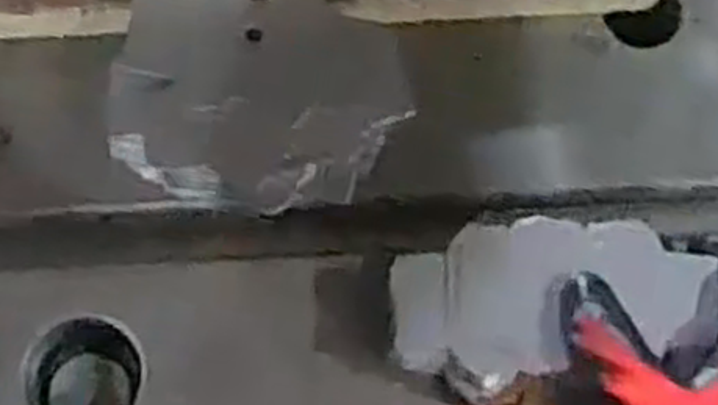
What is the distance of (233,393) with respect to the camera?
55.2 cm

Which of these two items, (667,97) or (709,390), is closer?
(709,390)

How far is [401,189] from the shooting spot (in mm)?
549

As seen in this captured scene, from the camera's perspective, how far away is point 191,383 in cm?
55.2

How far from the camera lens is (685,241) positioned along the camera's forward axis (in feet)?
1.763

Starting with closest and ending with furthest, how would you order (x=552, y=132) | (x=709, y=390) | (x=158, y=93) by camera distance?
(x=709, y=390) → (x=158, y=93) → (x=552, y=132)

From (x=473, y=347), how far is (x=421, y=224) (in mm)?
66

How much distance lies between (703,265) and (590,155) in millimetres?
80

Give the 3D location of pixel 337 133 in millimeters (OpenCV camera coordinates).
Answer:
(-9, -29, 514)

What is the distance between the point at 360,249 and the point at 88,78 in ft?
0.485

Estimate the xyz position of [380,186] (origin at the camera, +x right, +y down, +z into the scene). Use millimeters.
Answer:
(10, -7, 550)

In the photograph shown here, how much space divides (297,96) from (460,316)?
115mm

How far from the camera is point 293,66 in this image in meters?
0.520

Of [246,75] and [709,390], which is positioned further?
[246,75]

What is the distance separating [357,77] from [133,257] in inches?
5.29

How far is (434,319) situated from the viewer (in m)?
0.510

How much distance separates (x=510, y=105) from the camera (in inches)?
22.44

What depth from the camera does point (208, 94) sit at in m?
0.515

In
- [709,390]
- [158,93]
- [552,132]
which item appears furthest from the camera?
[552,132]

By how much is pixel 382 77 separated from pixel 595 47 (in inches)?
4.76

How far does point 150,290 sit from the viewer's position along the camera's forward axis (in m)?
0.555

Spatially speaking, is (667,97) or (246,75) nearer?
(246,75)

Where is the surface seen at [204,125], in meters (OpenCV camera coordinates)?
(-0.066, -0.033, 0.514)
